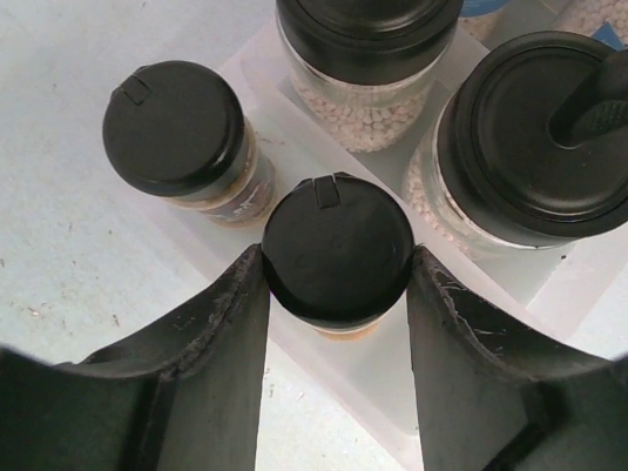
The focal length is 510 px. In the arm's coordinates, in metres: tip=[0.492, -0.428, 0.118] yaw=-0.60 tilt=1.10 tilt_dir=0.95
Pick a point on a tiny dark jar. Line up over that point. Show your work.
Tiny dark jar: at (338, 246)
Where the gripper would land: (339, 254)
Gap right in the image: about -0.001 m
Gap up in the image: about 0.000 m
Image right, in the arm's axes = (cos(yaw), sin(yaw)) = (cos(-0.60), sin(-0.60)) = (0.825, -0.565)
Image up, in the arm's axes = (-sin(yaw), cos(yaw)) = (0.565, 0.825)
Move = gap right * image right + gap up * image up = -0.001 * (0.825, -0.565) + 0.000 * (0.565, 0.825) = (-0.001, 0.001) m
New position = tip + move = (0.492, -0.428) + (-0.001, 0.001) = (0.491, -0.427) m
Distance to move = sqrt((-0.001)^2 + 0.001^2) = 0.001 m
Lined up already (within 0.02 m)? 0.001 < 0.02, so yes
